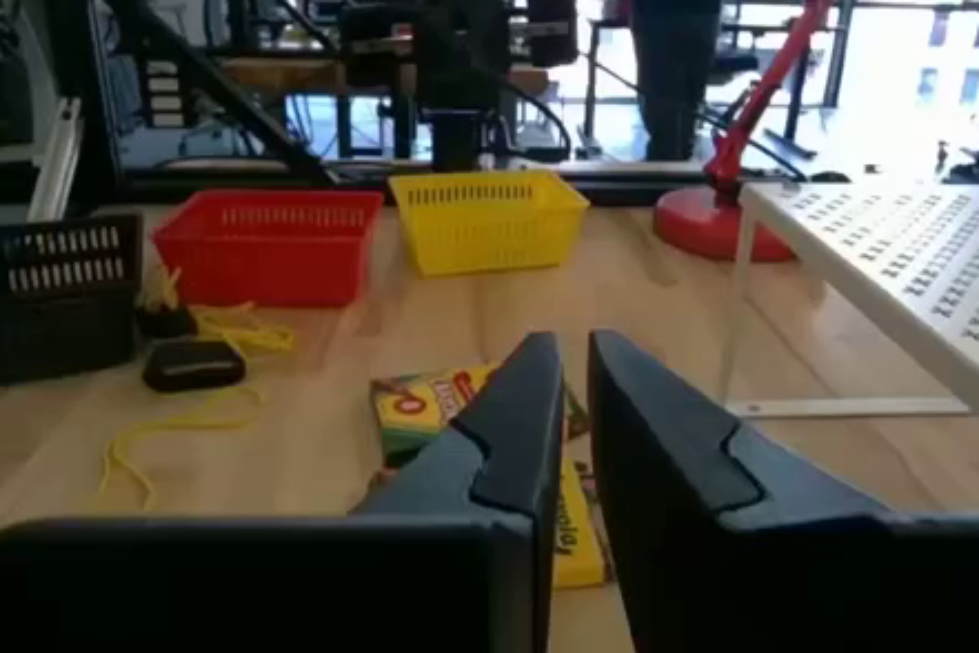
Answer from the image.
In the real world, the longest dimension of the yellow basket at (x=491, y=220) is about 14.4 cm.
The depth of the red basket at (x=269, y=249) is 50.5 cm.
